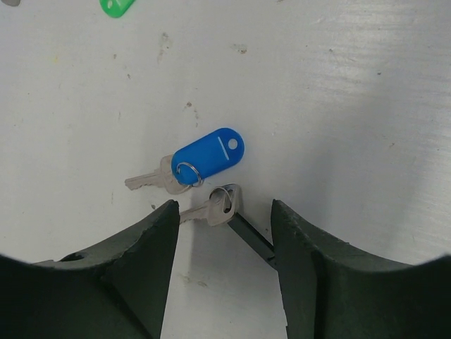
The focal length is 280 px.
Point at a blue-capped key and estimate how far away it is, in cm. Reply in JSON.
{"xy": [220, 150], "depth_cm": 15.6}
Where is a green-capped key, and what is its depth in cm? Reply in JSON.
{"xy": [110, 10], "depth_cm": 17.1}
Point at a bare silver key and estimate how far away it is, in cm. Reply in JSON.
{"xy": [162, 176], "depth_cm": 17.8}
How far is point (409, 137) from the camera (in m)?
0.12
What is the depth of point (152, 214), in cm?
12.0
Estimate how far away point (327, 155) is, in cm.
13.8
